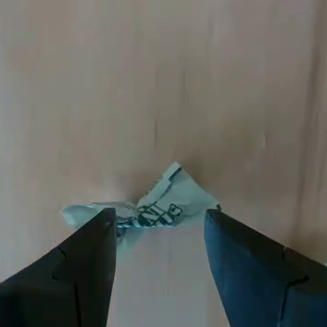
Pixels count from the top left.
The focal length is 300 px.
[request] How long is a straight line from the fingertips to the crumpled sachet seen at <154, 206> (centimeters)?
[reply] Approximately 0.7 cm
